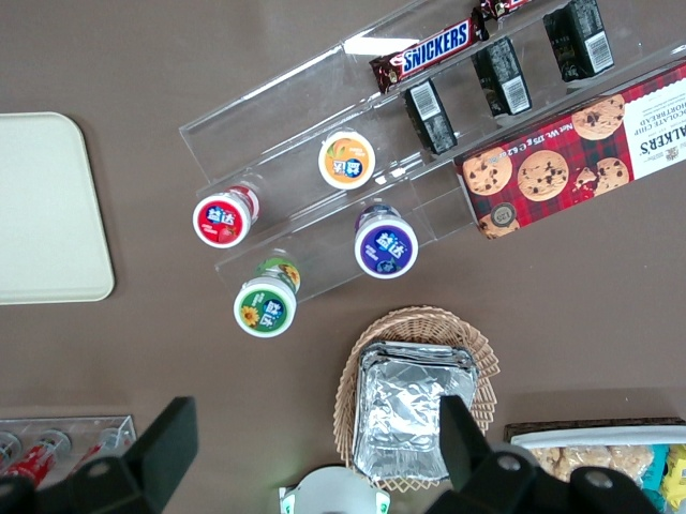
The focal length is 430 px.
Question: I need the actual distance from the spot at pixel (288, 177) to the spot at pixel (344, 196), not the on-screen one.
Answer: I'd say 8.1 centimetres.

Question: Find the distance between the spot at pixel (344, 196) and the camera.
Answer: 56.2 centimetres or so.

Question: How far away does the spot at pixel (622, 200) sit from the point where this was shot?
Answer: I'd estimate 58.6 centimetres.

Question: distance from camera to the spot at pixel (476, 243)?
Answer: Close to 59.9 centimetres.

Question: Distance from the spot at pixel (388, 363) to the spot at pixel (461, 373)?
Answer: My estimate is 9.9 centimetres.

